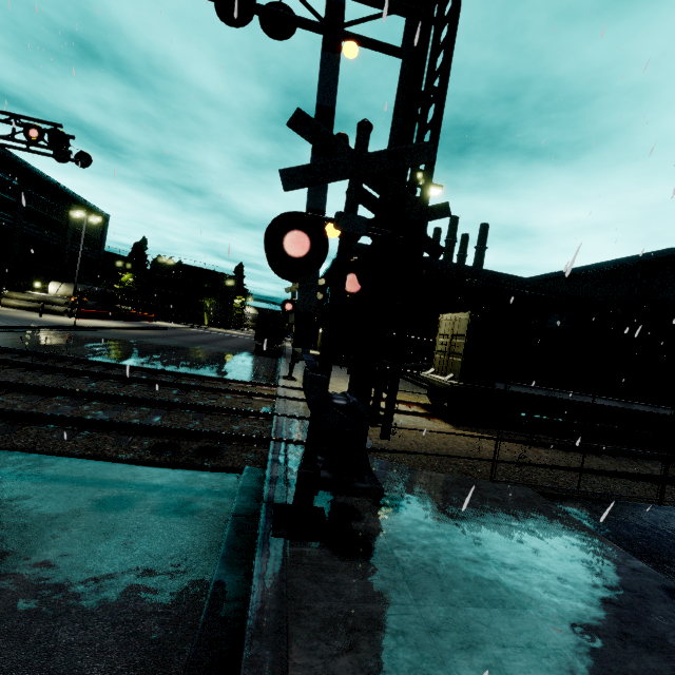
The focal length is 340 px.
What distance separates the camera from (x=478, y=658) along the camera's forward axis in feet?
9.16

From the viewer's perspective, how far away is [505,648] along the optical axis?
294 centimetres

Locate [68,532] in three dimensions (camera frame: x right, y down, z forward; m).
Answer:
(-3.08, 2.22, 3.86)

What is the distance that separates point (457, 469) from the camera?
7.22 m

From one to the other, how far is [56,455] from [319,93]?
6.81 metres

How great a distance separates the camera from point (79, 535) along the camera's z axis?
3.84 meters

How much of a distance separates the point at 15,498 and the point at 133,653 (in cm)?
304

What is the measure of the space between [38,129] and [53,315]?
2782 centimetres

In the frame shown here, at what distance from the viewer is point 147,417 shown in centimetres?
795

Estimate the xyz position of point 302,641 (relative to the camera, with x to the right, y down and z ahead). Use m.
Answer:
(-0.28, 2.42, 2.68)

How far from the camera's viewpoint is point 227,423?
838cm

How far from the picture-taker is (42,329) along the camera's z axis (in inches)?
851

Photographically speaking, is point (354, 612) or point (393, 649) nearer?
point (393, 649)

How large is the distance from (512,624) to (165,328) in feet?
155

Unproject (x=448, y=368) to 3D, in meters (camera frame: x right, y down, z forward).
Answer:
(4.44, 1.24, 13.48)

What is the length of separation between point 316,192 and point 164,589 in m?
4.57

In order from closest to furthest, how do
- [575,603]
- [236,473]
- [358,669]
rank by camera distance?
[358,669] < [575,603] < [236,473]

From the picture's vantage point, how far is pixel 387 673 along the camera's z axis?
2.54m

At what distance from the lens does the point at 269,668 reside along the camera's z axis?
2.41m

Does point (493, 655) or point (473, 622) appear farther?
point (473, 622)

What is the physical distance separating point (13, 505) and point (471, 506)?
6.45 meters

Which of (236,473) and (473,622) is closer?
(473,622)

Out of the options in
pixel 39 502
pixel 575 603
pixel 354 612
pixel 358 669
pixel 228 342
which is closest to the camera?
pixel 358 669
